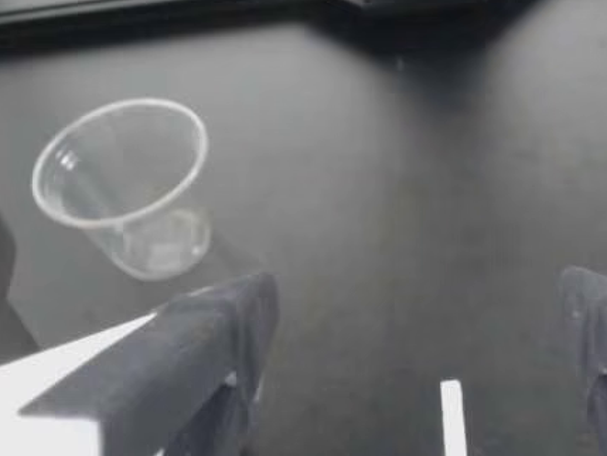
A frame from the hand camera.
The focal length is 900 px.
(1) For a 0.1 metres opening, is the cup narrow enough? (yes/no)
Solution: Yes
